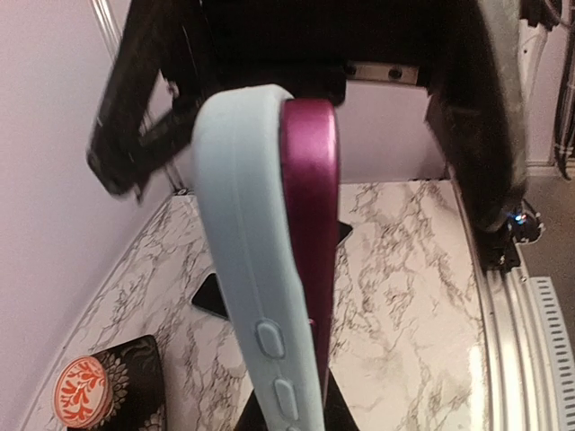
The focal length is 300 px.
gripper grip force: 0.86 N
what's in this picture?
A pale blue case and a magenta phone-like piece are up close in front of a dark gripper, over a marble-patterned table with a few dark items on it.
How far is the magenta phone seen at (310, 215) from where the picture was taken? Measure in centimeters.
It's 4.2 centimetres away.
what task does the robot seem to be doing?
Handling a phone and its case
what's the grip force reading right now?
0.86 N
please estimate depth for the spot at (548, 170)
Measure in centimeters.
About 51.4 centimetres from the camera.
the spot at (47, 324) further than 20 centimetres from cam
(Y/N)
Y.
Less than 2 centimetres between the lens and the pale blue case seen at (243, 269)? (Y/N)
N.
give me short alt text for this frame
Wrist-camera view of a gripper over a marbled tabletop.
